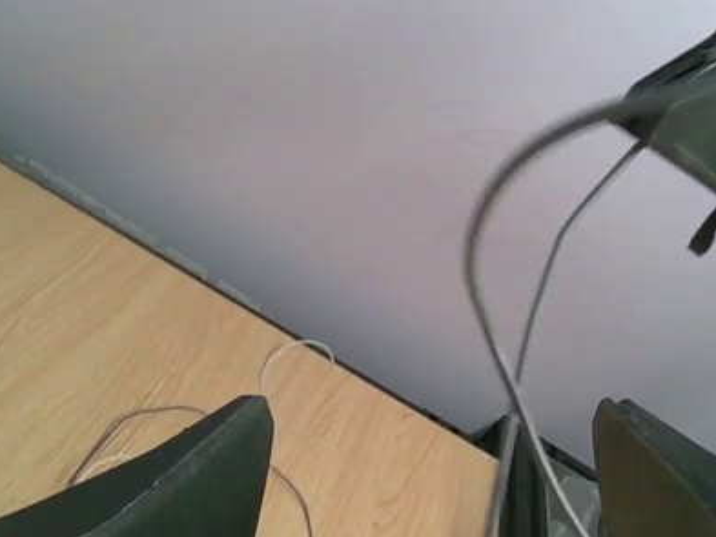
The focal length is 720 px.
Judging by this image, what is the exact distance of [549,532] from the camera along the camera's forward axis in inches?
26.86

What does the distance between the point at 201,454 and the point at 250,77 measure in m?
0.625

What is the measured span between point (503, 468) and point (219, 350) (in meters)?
0.320

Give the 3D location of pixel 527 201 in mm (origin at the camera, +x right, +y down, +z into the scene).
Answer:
(165, -65, 690)

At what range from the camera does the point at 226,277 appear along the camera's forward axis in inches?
31.41

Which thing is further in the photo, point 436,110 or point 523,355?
point 523,355

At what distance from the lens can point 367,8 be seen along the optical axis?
64.6 centimetres

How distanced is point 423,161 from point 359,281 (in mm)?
150

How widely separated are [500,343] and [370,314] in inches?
5.70

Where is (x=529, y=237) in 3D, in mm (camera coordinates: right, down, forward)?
(171, -31, 706)

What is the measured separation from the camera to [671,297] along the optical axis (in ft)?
2.302

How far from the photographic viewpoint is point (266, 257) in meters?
0.778

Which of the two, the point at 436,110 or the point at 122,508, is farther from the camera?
the point at 436,110

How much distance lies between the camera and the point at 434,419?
81.1cm

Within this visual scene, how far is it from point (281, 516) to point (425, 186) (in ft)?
1.116

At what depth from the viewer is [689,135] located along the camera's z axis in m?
0.208

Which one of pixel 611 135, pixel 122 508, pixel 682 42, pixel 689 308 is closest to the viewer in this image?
pixel 122 508

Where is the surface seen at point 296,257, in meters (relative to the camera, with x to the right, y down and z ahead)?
(-0.064, -0.010, 0.771)

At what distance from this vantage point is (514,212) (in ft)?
2.288

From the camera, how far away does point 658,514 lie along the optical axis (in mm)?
98

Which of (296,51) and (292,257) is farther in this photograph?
(292,257)

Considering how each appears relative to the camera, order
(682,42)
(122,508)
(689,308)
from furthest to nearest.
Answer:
(689,308)
(682,42)
(122,508)

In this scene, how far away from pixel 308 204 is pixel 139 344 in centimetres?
22.6
